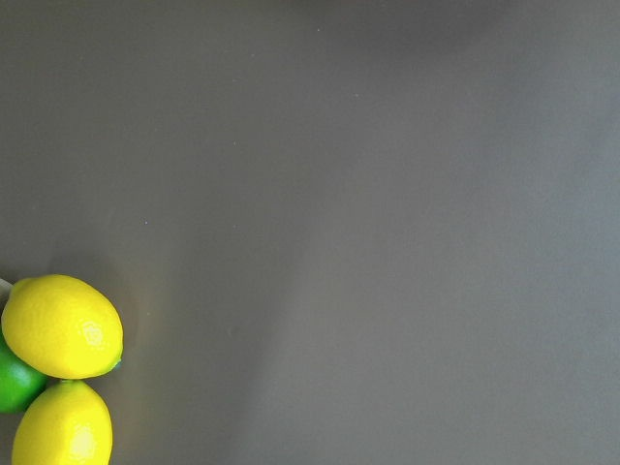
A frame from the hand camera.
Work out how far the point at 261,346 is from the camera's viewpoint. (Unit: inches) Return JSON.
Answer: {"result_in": 14.1}
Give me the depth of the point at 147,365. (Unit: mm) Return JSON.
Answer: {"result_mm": 365}
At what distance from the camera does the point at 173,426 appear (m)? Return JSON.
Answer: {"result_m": 0.366}
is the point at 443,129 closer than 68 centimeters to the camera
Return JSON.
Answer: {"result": true}
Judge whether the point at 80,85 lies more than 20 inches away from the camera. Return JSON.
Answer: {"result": false}
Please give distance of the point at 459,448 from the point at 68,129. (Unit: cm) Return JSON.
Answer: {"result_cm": 40.0}
